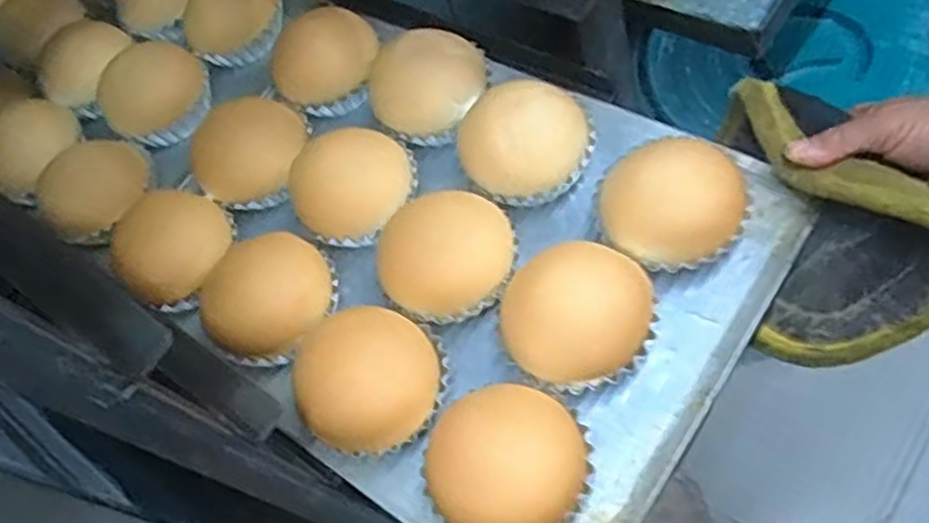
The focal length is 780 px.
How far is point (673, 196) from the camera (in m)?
0.493
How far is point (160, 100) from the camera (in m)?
0.656
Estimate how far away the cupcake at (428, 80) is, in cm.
61.2
